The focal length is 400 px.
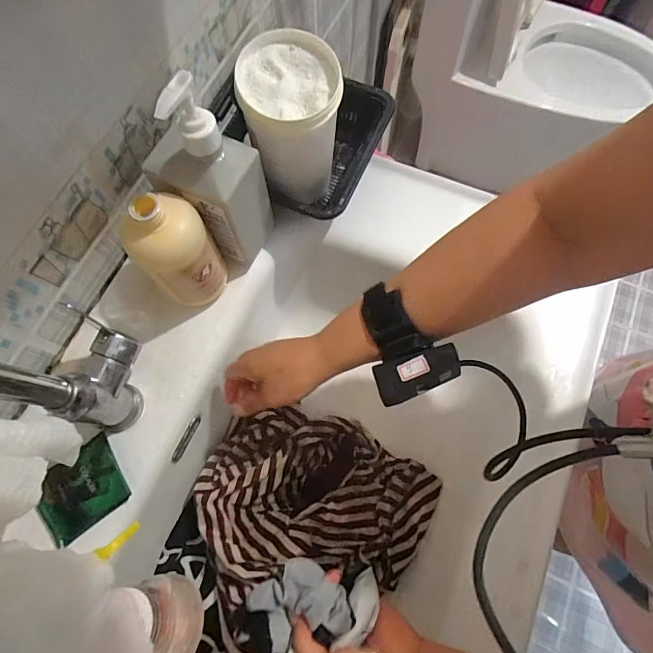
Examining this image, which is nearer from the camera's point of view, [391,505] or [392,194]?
[391,505]

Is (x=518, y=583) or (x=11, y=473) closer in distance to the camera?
(x=11, y=473)

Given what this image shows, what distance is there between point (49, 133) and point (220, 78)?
229mm

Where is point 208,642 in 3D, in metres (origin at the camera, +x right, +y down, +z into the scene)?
(-0.126, 0.339, 0.434)

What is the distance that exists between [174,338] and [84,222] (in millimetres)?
140

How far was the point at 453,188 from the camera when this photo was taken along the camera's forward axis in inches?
19.39

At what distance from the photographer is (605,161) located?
25.3cm

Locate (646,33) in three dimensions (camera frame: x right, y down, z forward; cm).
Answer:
(83.8, -76.8, 106.0)

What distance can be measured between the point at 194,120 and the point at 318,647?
400mm

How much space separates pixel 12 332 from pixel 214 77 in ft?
1.11

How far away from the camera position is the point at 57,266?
1.182 ft

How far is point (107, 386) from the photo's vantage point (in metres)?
0.36

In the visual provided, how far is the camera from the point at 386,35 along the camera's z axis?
91.3cm

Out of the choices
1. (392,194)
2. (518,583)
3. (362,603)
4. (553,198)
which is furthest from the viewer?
(392,194)

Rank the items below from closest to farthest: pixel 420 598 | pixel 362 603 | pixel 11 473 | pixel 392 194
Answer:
pixel 11 473
pixel 362 603
pixel 420 598
pixel 392 194

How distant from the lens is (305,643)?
0.30 metres

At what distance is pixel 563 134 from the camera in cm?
107.3

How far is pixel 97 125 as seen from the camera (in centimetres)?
34.1

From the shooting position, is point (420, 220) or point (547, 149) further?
point (547, 149)

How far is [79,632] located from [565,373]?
1.433 feet

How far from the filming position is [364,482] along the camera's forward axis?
1.578ft

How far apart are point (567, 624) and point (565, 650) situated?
56 millimetres

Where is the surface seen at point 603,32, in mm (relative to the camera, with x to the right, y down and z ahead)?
(739, -786, 1081)
